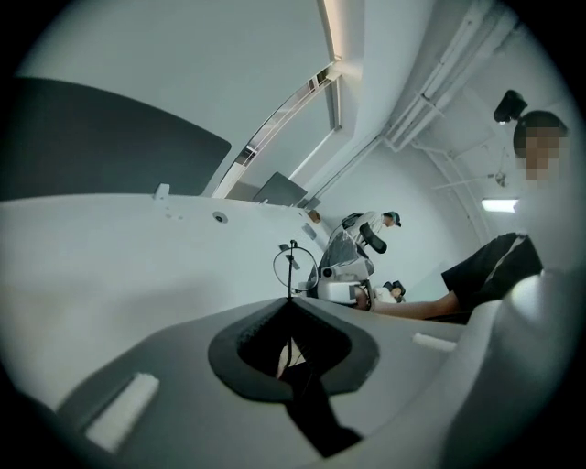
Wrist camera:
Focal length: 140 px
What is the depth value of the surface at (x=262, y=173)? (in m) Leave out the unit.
1.109
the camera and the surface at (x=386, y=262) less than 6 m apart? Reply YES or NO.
YES
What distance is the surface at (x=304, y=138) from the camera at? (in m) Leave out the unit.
1.078
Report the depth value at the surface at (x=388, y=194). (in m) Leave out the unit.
2.279
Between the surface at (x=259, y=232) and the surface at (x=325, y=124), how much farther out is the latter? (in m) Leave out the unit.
0.381
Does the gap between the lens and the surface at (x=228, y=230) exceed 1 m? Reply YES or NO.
NO
